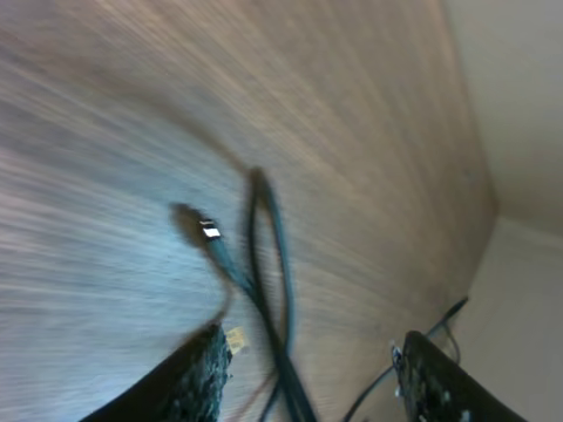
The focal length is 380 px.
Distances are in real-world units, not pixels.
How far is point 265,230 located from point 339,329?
0.539 feet

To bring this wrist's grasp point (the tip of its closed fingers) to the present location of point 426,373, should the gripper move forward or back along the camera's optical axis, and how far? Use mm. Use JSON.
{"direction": "back", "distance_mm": 23}

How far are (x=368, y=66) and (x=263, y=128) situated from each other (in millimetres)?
100

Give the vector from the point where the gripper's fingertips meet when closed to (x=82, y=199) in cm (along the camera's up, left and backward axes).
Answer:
(3.8, 8.0, -5.0)

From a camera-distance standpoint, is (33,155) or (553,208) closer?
(33,155)

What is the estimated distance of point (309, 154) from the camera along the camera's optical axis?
0.762 ft

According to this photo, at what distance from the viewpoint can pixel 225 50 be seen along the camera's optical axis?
0.551ft

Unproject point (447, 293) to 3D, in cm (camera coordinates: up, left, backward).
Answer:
(-14.0, -28.1, -61.7)

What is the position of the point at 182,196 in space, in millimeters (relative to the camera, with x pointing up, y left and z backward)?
(7, 44, -176)

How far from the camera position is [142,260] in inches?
6.75

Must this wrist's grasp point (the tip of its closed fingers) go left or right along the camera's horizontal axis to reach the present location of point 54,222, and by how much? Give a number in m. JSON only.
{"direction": "left", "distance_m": 0.088}

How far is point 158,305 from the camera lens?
185 millimetres

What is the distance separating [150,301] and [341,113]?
15.7cm

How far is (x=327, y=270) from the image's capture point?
0.292 metres

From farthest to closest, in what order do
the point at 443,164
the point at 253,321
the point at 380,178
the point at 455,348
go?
the point at 455,348 → the point at 443,164 → the point at 380,178 → the point at 253,321

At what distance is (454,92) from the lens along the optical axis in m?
0.369

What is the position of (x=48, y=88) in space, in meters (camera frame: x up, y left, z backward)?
(0.039, 0.073, -0.127)

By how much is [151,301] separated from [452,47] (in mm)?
326

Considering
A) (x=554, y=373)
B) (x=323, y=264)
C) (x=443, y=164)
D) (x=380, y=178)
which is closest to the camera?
(x=323, y=264)

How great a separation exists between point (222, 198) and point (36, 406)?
112mm

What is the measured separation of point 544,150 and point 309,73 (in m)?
0.390

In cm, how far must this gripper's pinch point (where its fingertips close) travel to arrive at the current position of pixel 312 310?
20.5

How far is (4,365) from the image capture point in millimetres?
144

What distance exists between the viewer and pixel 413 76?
29.7cm

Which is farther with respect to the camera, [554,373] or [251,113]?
[554,373]

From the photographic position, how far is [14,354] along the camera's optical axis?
0.145 m

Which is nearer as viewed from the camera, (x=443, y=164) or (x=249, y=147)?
(x=249, y=147)
